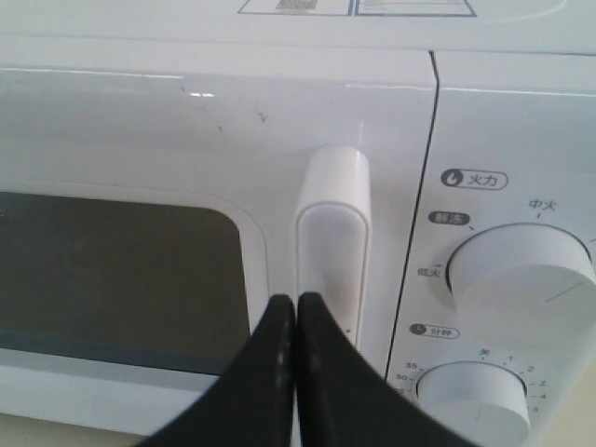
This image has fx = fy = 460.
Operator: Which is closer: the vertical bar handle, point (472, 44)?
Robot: vertical bar handle
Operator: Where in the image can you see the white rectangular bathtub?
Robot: not in this picture
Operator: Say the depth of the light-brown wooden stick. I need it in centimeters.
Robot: no light-brown wooden stick in this image
